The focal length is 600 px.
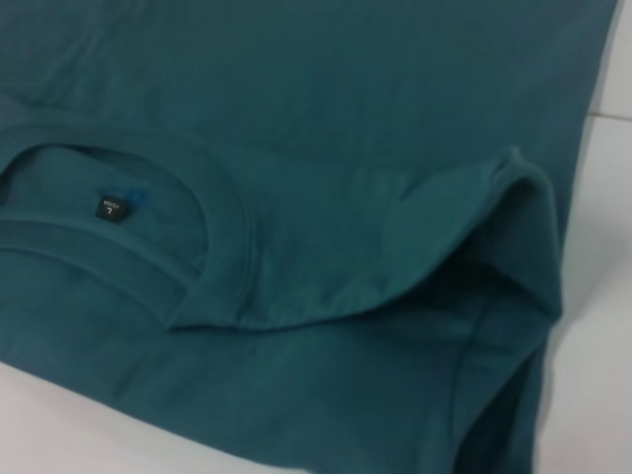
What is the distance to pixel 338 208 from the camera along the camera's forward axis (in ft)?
1.078

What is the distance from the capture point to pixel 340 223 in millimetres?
323

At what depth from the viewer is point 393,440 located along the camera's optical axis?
0.251 m

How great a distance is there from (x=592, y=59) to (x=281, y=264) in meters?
0.220

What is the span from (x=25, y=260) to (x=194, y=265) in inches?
4.18

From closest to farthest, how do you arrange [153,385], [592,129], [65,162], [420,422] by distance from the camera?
[420,422]
[153,385]
[592,129]
[65,162]

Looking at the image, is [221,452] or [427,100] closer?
[221,452]

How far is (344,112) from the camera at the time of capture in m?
0.371

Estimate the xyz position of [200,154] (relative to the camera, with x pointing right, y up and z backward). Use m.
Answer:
(-0.075, 0.053, -0.372)

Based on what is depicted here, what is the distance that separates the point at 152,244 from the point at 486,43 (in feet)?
0.785

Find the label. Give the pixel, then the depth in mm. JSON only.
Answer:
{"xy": [112, 207], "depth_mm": 361}

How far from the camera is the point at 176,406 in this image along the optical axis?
279 mm

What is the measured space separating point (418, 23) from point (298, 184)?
0.150 metres

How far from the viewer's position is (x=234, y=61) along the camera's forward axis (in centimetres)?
41.6

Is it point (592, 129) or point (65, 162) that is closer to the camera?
point (592, 129)

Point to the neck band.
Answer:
(222,232)

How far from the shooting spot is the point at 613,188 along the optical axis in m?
0.307

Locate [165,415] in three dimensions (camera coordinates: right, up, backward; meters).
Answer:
(-0.072, -0.081, -0.278)

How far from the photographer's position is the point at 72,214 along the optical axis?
0.365 meters
